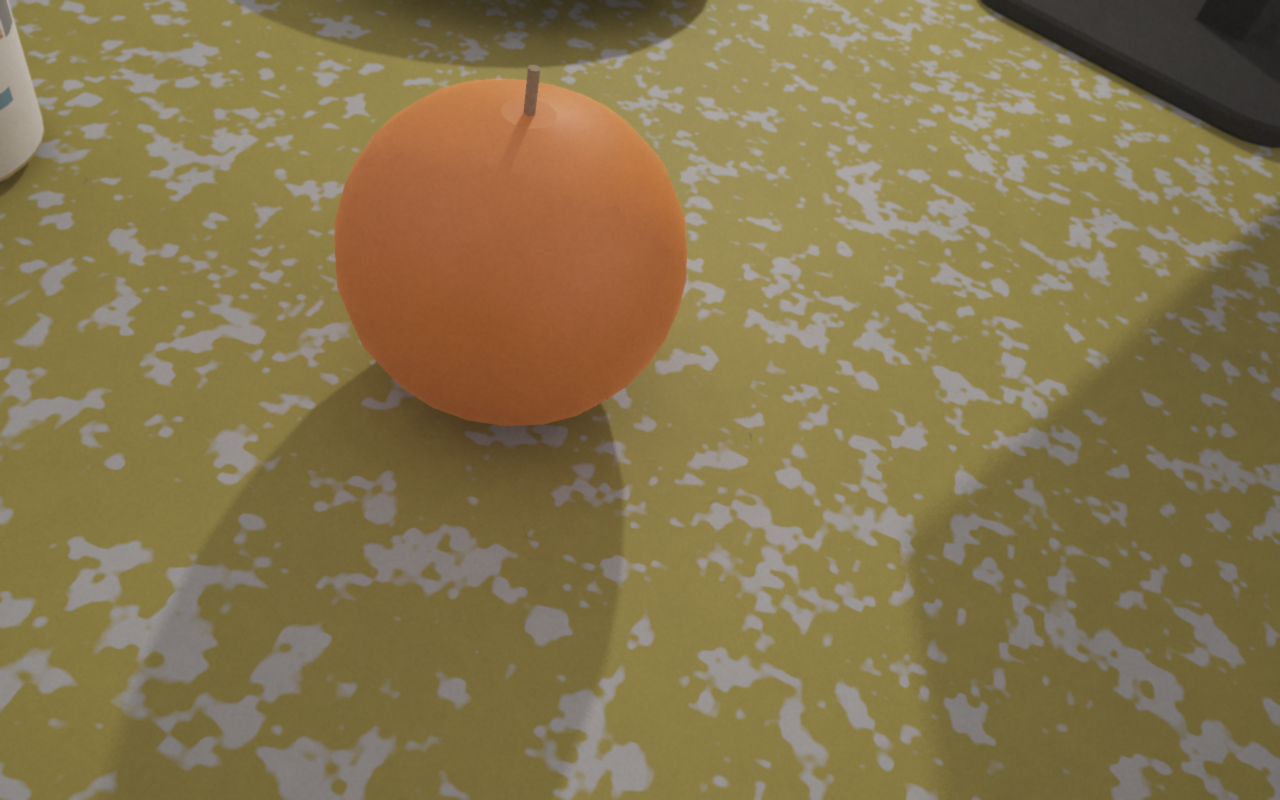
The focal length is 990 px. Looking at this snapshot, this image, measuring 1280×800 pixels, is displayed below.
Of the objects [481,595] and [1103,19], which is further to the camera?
[1103,19]

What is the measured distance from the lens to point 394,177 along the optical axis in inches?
7.89

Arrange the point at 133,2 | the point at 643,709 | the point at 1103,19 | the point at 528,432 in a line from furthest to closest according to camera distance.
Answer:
the point at 1103,19
the point at 133,2
the point at 528,432
the point at 643,709

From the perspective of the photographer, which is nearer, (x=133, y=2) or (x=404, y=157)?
(x=404, y=157)

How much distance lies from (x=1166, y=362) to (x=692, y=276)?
0.152 meters

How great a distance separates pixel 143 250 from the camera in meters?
0.266

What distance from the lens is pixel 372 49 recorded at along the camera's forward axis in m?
0.358

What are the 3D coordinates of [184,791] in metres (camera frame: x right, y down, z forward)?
(-0.080, 0.069, 0.175)

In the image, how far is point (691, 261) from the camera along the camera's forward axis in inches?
12.00

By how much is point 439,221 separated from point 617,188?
37mm

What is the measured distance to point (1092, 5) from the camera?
48.4 cm

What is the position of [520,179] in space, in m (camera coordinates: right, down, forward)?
(-0.024, -0.043, 0.196)

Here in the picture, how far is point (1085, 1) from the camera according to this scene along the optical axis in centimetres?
48.6

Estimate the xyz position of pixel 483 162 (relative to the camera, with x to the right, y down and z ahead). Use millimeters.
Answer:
(-31, -47, 196)

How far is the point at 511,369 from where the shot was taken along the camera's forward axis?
204mm

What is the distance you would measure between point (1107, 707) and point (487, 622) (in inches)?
5.41

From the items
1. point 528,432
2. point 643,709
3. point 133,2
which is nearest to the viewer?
point 643,709

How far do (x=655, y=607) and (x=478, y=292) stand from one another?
0.257 ft

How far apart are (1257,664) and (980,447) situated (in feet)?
0.266

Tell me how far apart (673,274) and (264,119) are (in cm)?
17.3

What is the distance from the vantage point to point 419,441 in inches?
9.36

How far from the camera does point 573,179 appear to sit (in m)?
0.199

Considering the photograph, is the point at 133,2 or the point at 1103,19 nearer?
the point at 133,2
